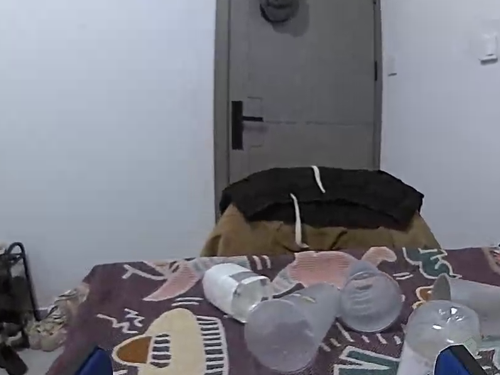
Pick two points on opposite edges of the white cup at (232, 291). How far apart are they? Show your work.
Real size ≈ 6.9 cm
Opposite edges: (222, 311), (245, 268)
Size in pixels = √((245 − 222)² + (311 − 268)²) = 49 px
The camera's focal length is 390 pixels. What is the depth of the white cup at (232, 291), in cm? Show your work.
Depth = focal length × real size / size in pixels = 390 × 6.9 / 49 = 54.9 cm
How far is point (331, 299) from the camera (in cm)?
48.6
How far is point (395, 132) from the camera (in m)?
1.850
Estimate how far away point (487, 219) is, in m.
1.259
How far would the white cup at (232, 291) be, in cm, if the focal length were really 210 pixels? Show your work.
Depth = focal length × real size / size in pixels = 210 × 6.9 / 49 = 29.6 cm
